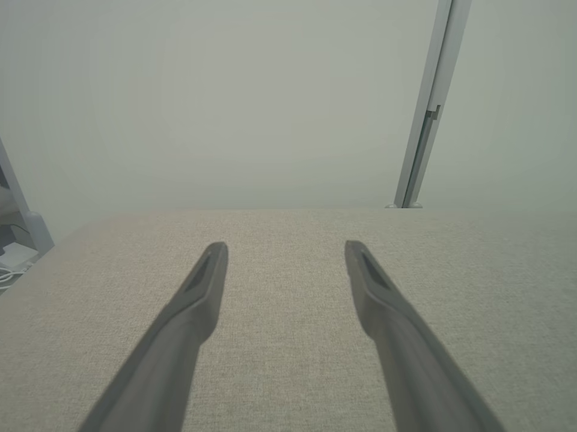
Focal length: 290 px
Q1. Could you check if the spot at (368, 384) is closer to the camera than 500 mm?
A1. yes

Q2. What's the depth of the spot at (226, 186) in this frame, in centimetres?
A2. Roughly 74.7 cm from the viewpoint.

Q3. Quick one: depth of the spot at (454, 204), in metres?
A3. Close to 0.841 m.

